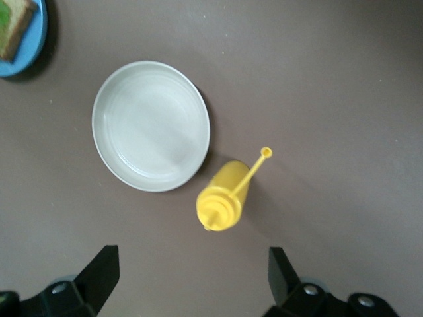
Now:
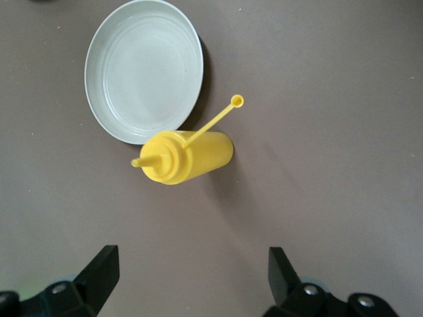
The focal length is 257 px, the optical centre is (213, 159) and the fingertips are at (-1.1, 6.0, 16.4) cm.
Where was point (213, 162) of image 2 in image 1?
[244, 193]
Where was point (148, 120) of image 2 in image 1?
[165, 166]
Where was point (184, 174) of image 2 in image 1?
[237, 218]
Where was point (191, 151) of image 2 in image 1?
[237, 198]
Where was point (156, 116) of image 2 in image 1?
[172, 160]
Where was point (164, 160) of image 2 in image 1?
[221, 214]
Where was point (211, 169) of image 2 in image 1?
[244, 199]
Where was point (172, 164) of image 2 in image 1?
[228, 214]
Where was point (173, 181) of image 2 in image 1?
[229, 226]
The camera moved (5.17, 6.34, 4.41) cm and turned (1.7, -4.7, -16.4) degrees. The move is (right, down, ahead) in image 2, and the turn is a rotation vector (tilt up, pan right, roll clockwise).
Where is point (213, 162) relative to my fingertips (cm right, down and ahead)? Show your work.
In image 1: (244, 193)
Lens distortion: small
With the camera's turn undone = (244, 193) rotated by (-1.7, 4.7, 16.4) degrees = (253, 212)
Disparity in y = 212 - 162 = 50 px
Pixels from centre = 212 - 159 = 53 px
Depth = (focal length * move down - pixels from centre * move ahead) / disparity = (257 * 6.34 - 53 * 4.41) / 50 = (1629.38 - 233.73) / 50 = 1395.65 / 50 = 27.9 cm
Right of the camera = (x - centre x) * depth / focal length = (213 - 213) * 27.9 / 257 = 0.0 cm
Down from the camera = (y - centre y) * depth / focal length = (162 - 159) * 27.9 / 257 = 0.3 cm
From the fingertips = (right, down, depth) - fingertips = (0.0, 0.3, 27.9) - (-1.1, 6.0, 16.4) = (1.1, -5.7, 11.5) cm
Would closing now pinch that exact spot? no
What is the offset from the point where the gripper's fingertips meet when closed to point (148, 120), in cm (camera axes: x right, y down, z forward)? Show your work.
In image 1: (165, 166)
Lens distortion: small
With the camera's turn undone = (165, 166) rotated by (-1.7, 4.7, 16.4) degrees = (185, 163)
Disparity in y = 163 - 120 = 43 px
Pixels from centre = 163 - 159 = 4 px
Depth = (focal length * move down - pixels from centre * move ahead) / disparity = (257 * 6.34 - 4 * 4.41) / 43 = (1629.38 - 17.64) / 43 = 1611.74 / 43 = 37.5 cm
Right of the camera = (x - centre x) * depth / focal length = (148 - 213) * 37.5 / 257 = -9.5 cm
Down from the camera = (y - centre y) * depth / focal length = (120 - 159) * 37.5 / 257 = -5.7 cm
From the fingertips = (right, down, depth) - fingertips = (-9.5, -5.7, 37.5) - (-1.1, 6.0, 16.4) = (-8.4, -11.7, 21.1) cm
Would closing now pinch that exact spot? no
